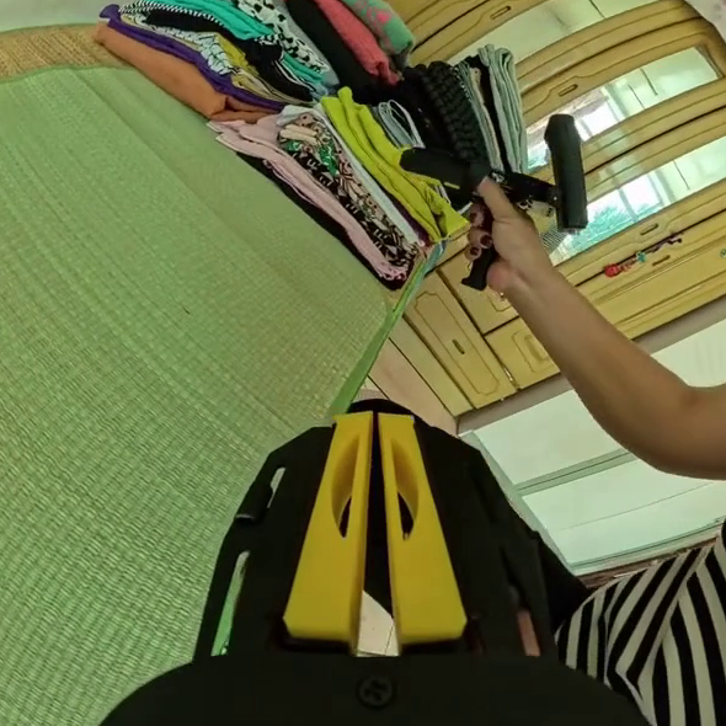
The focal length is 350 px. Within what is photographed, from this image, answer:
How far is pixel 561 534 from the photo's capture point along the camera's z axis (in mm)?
2609

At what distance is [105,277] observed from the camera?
36.3cm

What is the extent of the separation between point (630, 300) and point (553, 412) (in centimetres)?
86.5

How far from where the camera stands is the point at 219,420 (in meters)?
0.39

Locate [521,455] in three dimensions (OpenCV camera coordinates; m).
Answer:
(1.167, 0.649, 2.310)

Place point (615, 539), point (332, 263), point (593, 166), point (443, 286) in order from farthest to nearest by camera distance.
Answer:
point (615, 539) → point (443, 286) → point (593, 166) → point (332, 263)

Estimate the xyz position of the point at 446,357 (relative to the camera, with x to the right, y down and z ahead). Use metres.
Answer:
(0.537, -0.045, 2.214)

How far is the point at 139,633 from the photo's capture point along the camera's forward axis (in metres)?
0.21

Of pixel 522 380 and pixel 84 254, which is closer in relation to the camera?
pixel 84 254

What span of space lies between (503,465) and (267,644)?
2.68 meters

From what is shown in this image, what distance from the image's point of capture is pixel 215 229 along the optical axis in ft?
1.79

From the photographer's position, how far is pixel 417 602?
0.189 ft

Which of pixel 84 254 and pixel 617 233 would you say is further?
pixel 617 233

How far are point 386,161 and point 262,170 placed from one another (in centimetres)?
28.9

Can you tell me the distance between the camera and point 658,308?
1.55m

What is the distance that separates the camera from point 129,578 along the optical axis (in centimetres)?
23.3

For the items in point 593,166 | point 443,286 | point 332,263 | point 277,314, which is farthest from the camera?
point 443,286

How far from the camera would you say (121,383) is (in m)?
0.32

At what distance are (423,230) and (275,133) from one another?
44.6 centimetres

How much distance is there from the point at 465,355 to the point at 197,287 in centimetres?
192.4

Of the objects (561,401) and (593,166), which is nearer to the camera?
(593,166)

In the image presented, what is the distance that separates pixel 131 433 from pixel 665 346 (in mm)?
2308

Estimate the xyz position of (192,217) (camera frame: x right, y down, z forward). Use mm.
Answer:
(-280, -251, 521)
